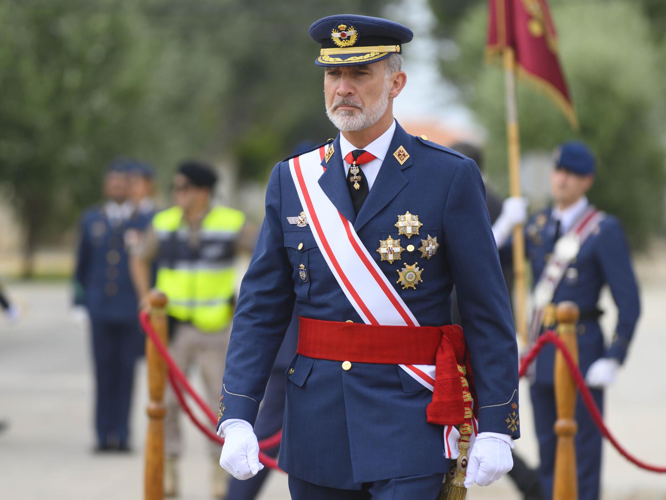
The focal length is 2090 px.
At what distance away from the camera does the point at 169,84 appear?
70.4m

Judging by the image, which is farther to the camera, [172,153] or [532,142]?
[172,153]

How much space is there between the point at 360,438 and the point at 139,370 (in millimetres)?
19312

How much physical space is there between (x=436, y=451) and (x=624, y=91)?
48803mm

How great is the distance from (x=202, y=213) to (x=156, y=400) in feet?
12.5

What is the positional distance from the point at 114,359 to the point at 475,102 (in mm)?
43841

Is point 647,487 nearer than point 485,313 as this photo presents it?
No

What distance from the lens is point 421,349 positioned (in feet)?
20.5

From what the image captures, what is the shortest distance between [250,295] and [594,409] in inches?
161

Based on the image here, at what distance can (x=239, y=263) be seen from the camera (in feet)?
230

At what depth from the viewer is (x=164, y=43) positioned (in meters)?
74.5

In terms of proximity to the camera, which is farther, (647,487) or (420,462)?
(647,487)

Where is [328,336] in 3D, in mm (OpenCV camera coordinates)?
(-13, 263, 6332)

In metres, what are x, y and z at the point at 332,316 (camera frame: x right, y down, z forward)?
(0.00, 0.20, 6.34)

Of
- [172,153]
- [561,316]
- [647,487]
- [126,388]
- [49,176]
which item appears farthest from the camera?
[172,153]

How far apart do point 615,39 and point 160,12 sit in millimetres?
17322

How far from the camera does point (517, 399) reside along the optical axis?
20.7 ft

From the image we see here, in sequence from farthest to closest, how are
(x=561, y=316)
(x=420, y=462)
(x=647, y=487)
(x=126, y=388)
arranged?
(x=126, y=388) > (x=647, y=487) > (x=561, y=316) > (x=420, y=462)

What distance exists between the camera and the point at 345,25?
6410 millimetres

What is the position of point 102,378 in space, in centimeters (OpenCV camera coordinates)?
(-184, 102, 1672)

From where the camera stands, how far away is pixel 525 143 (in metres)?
56.0

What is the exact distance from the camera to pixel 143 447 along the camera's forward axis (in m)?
16.7

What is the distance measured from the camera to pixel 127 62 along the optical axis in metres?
56.8
